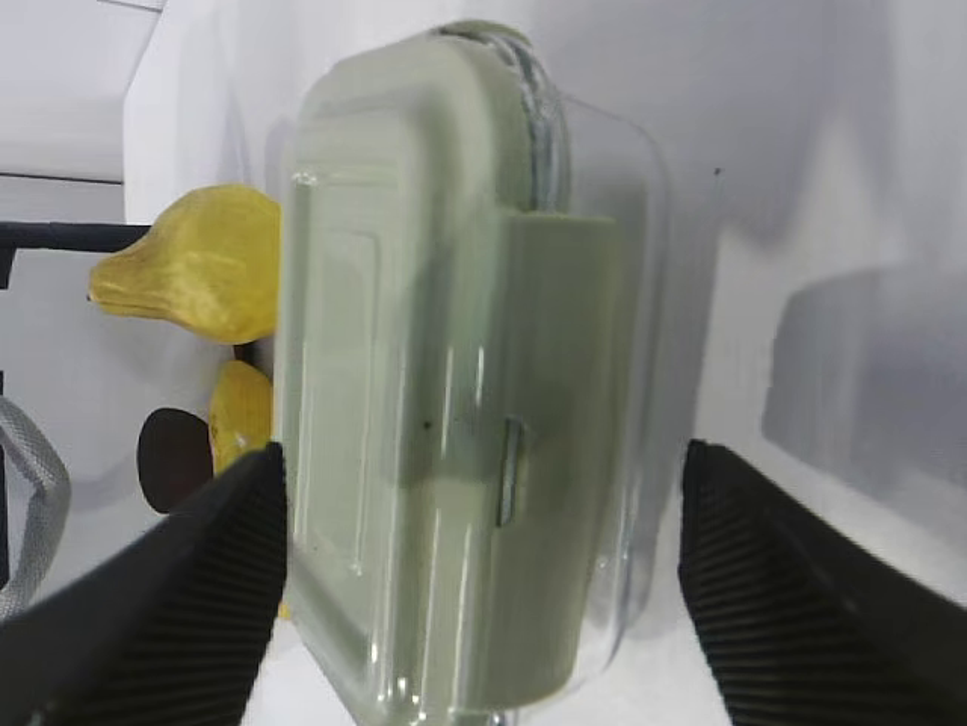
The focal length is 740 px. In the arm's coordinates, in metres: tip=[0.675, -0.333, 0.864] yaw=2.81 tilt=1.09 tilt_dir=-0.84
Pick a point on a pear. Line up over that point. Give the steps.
Pear: at (197, 279)
Going straight down, the gripper lands at: (489, 490)
Gap right in the picture ≈ -0.237 m
Gap up in the picture ≈ 0.055 m
Picture right, in the arm's axes = (cos(yaw), sin(yaw)) = (cos(2.81), sin(2.81)) = (-0.946, 0.326)
Picture up, in the arm's axes = (-sin(yaw), cos(yaw)) = (-0.326, -0.946)
Move = gap right × picture right + gap up × picture up = -0.237 × (-0.946, 0.326) + 0.055 × (-0.326, -0.946) = (0.206, -0.129) m
Target = tip + move = (0.675, -0.333) + (0.206, -0.129) = (0.881, -0.462) m
Length of the move = √(0.206² + (-0.129)²) = 0.243 m
Lined up before the move (within 0.02 m)? 0.243 ≥ 0.02, so no
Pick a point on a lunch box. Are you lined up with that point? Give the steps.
Lunch box: at (454, 395)
Going straight down, the gripper lands at: (489, 490)
Gap right in the picture ≈ -0.004 m
Gap up in the picture ≈ 0.015 m
Picture right, in the arm's axes = (cos(yaw), sin(yaw)) = (cos(2.81), sin(2.81)) = (-0.946, 0.326)
Picture up, in the arm's axes = (-sin(yaw), cos(yaw)) = (-0.326, -0.946)
Move = gap right × picture right + gap up × picture up = -0.004 × (-0.946, 0.326) + 0.015 × (-0.326, -0.946) = (-0.001, -0.015) m
Target = tip + move = (0.675, -0.333) + (-0.001, -0.015) = (0.674, -0.348) m
Length of the move = √((-0.001)² + (-0.015)²) = 0.015 m
Lined up (within 0.02 m)? 0.015 < 0.02, so yes
